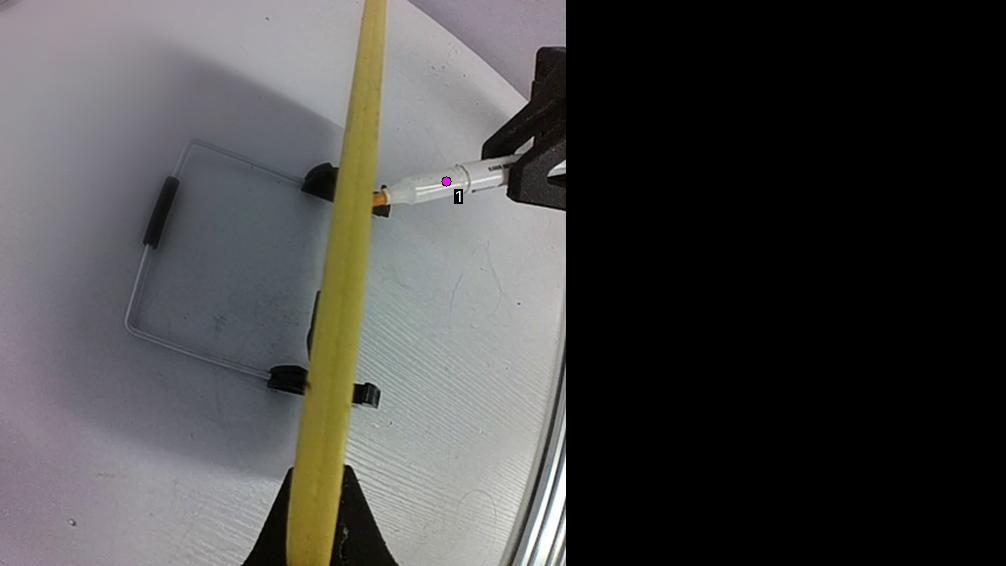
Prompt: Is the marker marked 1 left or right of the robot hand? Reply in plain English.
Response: The marker marked 1? right.

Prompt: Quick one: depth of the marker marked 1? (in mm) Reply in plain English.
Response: Looks like 118 millimeters.

